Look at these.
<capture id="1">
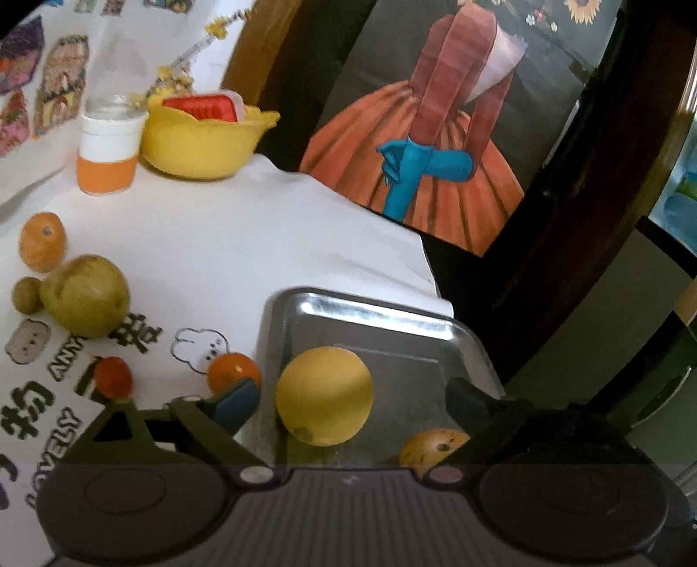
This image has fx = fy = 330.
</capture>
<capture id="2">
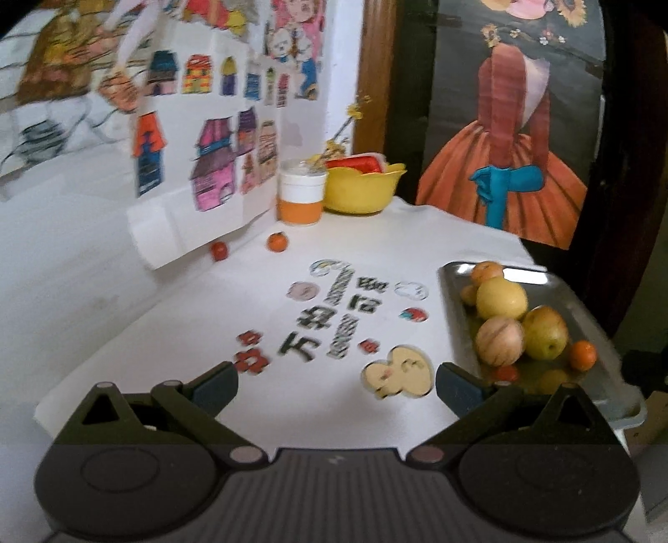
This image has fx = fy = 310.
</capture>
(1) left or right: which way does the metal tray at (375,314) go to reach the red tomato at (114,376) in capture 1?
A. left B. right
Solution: A.
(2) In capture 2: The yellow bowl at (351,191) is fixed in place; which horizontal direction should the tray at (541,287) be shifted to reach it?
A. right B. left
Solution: B.
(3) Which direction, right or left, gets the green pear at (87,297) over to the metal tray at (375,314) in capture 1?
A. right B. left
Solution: A.
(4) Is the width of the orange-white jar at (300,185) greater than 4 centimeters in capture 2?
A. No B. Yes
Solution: B.
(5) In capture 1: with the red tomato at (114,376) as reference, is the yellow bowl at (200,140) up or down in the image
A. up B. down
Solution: A.
